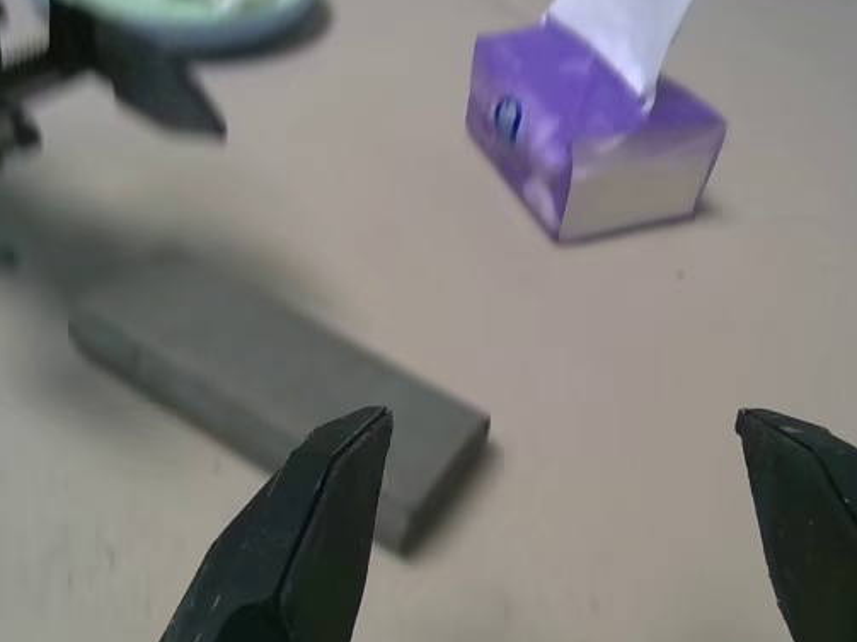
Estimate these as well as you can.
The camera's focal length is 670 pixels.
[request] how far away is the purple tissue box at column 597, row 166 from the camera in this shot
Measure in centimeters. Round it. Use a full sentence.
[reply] The camera is separated from the purple tissue box at column 597, row 166 by 33 centimeters.
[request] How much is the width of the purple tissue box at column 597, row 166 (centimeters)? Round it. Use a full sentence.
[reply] The purple tissue box at column 597, row 166 measures 9 centimeters across.
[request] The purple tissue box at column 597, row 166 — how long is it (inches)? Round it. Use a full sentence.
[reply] The longest visible dimension of the purple tissue box at column 597, row 166 is 6 inches.
